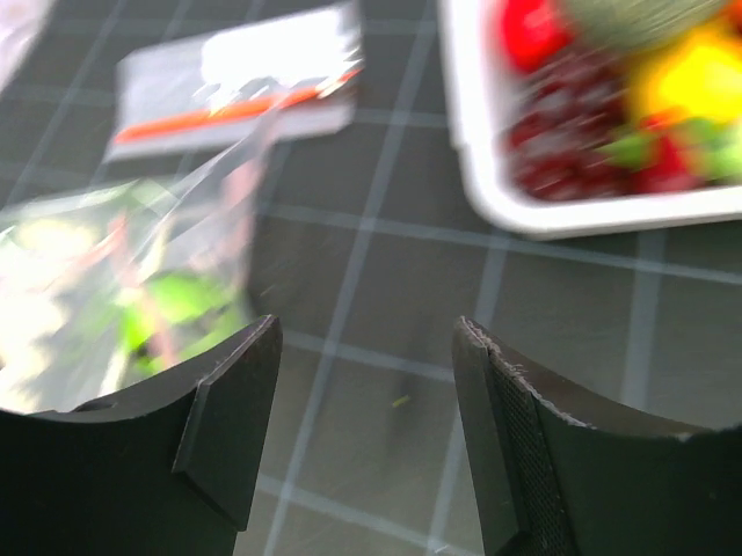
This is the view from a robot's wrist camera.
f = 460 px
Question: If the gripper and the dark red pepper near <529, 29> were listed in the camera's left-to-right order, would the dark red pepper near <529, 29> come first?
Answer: No

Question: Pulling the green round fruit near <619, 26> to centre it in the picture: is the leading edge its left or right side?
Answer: Left

